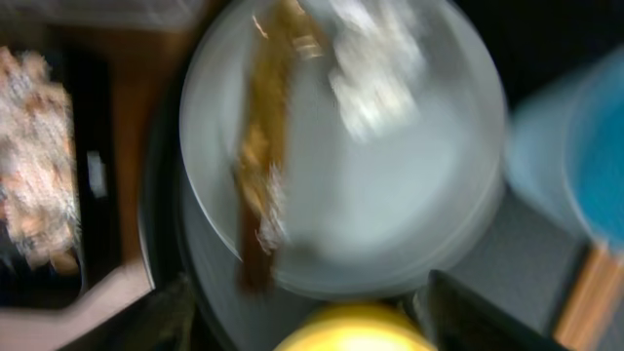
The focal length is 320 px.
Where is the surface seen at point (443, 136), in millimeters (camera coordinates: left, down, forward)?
(-81, -25, 196)

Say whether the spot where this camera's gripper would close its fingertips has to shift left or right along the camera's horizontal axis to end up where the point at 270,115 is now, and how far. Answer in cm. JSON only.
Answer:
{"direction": "left", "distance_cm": 2.3}

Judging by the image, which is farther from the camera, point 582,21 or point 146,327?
point 582,21

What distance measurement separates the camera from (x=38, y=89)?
0.231 metres

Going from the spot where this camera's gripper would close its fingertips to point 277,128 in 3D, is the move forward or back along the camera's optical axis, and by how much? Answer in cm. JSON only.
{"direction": "forward", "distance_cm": 8.5}

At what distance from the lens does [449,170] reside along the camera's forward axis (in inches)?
7.73

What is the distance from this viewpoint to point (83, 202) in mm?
201

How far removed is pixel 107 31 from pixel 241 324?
231mm

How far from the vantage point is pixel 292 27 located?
0.603 feet

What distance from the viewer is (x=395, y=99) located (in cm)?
19.8

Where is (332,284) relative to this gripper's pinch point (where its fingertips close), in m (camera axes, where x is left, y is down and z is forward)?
(-0.014, 0.035, 0.108)

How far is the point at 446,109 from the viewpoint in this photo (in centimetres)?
19.3

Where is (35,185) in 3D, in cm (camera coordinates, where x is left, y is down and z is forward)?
(20.7, 0.7, 23.4)

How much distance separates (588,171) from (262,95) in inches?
6.05

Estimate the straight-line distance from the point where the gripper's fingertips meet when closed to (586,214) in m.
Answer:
0.102

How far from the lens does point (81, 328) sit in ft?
0.833

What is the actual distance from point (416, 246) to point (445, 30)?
127 mm

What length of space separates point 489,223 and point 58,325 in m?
0.337

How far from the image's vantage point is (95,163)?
8.25 inches

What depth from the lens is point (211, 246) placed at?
0.742 ft

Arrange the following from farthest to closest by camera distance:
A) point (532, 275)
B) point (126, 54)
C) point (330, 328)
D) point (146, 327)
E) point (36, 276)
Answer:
point (36, 276), point (126, 54), point (532, 275), point (330, 328), point (146, 327)

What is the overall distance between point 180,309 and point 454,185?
16.7cm

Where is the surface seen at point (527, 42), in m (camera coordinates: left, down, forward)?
(-0.128, -0.080, 0.186)

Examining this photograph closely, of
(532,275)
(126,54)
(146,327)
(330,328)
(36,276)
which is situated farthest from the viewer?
(36,276)

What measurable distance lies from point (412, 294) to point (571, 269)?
9.7 cm

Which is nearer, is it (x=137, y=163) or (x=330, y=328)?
(x=330, y=328)

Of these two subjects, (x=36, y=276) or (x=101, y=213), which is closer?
(x=101, y=213)
